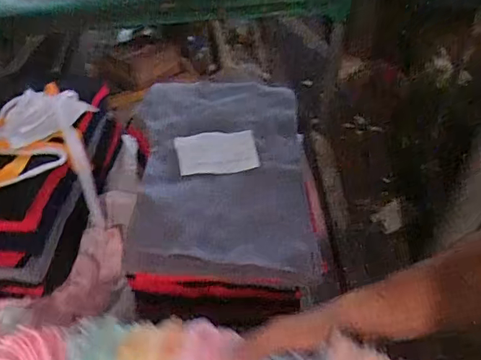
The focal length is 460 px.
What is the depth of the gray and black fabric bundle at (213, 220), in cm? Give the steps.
Opposite edges: (225, 82), (225, 326)
Physical span ≈ 34.1 cm
Span in pixels = 326 - 82 = 244 px
Distance from the camera = focal length · physical span / span in pixels = 460 · 34.1 / 244 = 64.3 cm
